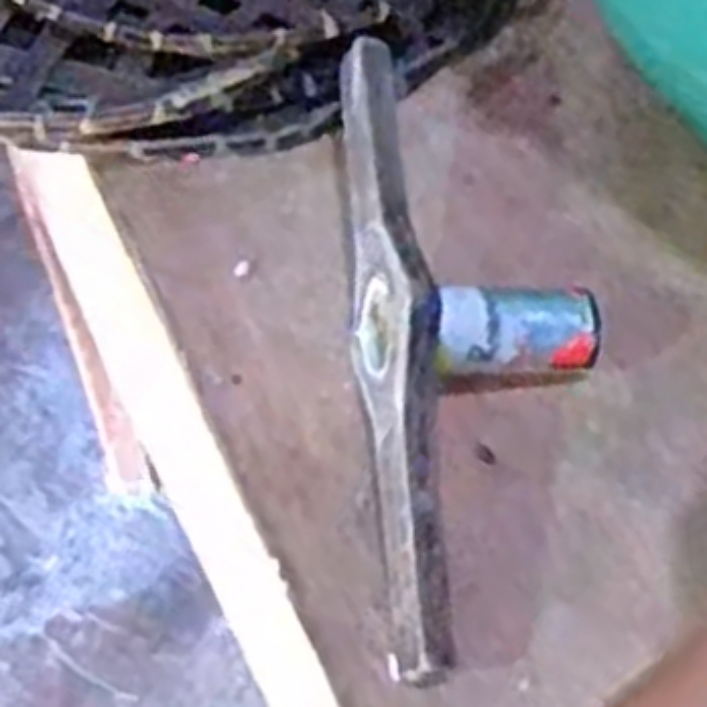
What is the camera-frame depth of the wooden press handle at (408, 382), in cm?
55.2
